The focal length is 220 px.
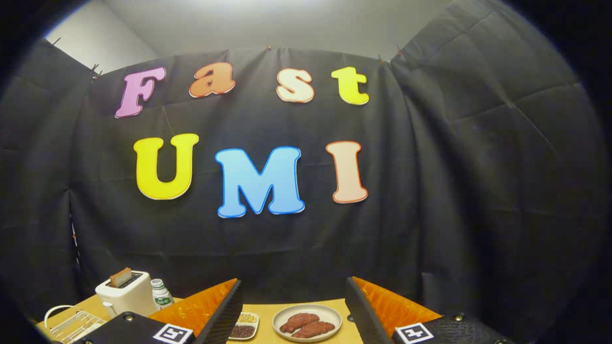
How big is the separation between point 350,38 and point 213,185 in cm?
121.9

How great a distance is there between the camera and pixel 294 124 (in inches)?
34.80

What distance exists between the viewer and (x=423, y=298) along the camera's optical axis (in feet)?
2.36

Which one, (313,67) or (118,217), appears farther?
(313,67)

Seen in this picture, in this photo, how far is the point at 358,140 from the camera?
0.93 m

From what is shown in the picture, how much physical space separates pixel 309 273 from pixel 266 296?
221mm

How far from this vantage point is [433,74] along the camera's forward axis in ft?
2.56

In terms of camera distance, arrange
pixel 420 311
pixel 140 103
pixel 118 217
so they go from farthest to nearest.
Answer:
pixel 140 103 > pixel 118 217 > pixel 420 311

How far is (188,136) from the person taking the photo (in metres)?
0.77

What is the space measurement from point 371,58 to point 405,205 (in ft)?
3.07

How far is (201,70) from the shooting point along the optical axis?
81.7 cm

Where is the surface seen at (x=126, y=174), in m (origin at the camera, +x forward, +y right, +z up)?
(0.673, -0.749, 0.015)

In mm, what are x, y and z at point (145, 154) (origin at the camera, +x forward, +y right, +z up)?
(710, -653, 106)

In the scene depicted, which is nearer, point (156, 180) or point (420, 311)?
point (420, 311)

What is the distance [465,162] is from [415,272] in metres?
0.60

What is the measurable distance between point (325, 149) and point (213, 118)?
0.48 meters

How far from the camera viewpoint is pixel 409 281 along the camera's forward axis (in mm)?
805

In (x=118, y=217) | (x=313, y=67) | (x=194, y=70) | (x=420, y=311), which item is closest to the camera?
(x=420, y=311)

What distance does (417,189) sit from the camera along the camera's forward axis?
0.88 metres

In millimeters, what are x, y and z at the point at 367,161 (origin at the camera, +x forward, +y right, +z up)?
(914, 266, 55)

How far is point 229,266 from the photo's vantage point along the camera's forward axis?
74.0 cm

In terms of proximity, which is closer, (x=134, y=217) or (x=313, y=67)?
(x=134, y=217)

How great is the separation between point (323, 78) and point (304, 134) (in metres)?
0.36
